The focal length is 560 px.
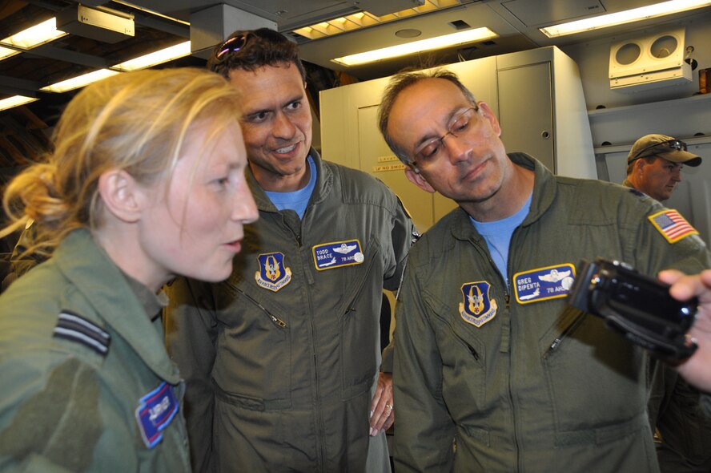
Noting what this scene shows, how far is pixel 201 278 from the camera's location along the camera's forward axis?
112 centimetres

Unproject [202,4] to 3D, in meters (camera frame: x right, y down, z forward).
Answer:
(-0.83, -1.26, 3.04)

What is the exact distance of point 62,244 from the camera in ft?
3.31

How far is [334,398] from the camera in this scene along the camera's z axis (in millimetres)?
1838

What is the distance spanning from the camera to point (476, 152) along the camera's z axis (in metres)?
1.63

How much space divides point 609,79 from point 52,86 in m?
5.21

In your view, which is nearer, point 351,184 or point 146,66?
point 351,184

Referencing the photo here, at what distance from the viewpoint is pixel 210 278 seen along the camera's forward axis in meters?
1.13

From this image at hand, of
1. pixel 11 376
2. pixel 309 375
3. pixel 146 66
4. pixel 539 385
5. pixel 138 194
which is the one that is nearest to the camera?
pixel 11 376

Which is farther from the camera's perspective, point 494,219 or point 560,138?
point 560,138

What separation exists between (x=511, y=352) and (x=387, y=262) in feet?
2.31

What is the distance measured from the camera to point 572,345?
4.69 ft

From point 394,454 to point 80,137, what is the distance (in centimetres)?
125

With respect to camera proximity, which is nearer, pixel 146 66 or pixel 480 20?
pixel 480 20

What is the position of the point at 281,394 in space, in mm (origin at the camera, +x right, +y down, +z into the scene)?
(-239, 508, 1809)

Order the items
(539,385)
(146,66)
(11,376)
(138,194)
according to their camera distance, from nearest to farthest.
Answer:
(11,376)
(138,194)
(539,385)
(146,66)

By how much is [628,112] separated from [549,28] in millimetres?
913

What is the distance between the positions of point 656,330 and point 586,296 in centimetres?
14

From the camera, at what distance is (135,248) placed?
1071 millimetres

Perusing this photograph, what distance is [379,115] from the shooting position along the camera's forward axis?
75.3 inches

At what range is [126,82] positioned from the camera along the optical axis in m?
1.07

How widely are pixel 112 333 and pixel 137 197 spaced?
25 cm

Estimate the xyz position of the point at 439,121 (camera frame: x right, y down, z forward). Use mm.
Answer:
(252, -347, 1689)
